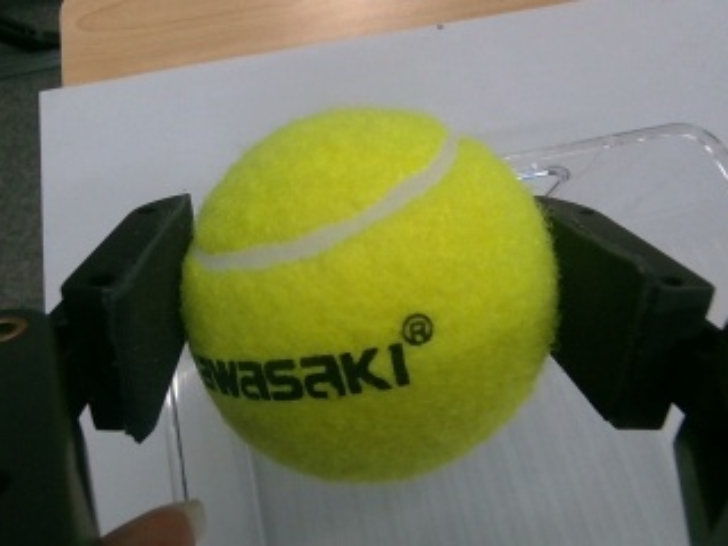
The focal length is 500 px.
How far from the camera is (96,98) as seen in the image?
23.0 centimetres

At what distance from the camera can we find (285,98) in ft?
0.764

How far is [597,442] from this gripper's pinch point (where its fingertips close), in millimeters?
134

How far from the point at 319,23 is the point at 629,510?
272 millimetres

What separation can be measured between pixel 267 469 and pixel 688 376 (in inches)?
5.36

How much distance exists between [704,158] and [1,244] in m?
1.131

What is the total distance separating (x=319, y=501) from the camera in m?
0.170

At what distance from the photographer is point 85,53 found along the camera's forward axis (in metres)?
0.264

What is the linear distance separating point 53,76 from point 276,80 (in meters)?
1.149

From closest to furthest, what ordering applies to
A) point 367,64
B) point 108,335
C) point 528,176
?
point 108,335 → point 528,176 → point 367,64

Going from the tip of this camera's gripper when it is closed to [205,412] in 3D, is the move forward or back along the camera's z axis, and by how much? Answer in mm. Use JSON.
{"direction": "forward", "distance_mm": 70}

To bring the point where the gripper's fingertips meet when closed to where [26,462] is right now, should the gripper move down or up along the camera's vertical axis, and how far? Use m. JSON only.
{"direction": "down", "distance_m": 0.025}

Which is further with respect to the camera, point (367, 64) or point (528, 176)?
point (367, 64)

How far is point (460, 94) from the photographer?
23.8 centimetres

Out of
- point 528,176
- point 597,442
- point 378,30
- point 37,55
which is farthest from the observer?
point 37,55

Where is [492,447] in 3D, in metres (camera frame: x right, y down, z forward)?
(0.046, 0.063, 0.182)

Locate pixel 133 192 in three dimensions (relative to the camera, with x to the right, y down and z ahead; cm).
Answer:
(-10.4, -3.6, 21.4)

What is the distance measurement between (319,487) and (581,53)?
23.5cm

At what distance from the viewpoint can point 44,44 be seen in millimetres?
1101

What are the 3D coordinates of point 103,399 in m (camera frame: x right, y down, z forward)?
(-0.041, 0.020, 0.075)

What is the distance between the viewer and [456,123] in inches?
9.10

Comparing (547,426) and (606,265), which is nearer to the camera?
(606,265)

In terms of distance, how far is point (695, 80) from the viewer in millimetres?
250

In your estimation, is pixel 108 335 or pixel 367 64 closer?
pixel 108 335

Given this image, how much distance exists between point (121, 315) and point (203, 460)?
120 millimetres

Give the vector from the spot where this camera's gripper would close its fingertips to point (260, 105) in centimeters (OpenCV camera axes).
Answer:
(-4.6, -7.5, 12.4)

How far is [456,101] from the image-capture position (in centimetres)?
23.6
